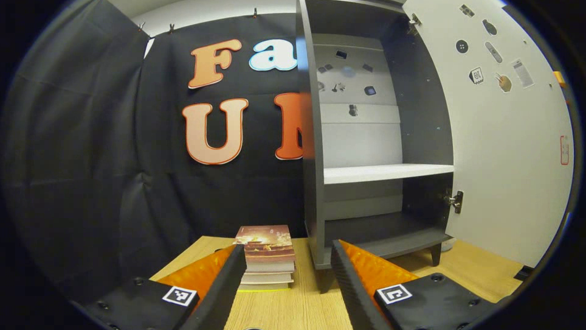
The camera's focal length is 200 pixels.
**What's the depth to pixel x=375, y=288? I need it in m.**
0.077 m.

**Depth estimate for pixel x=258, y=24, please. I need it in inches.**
29.7 in.

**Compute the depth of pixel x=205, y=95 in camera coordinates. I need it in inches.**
29.5 in.

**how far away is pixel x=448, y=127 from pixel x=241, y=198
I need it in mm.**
777 mm.

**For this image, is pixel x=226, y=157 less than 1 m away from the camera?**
Yes.

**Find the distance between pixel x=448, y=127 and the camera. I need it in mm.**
370 mm.

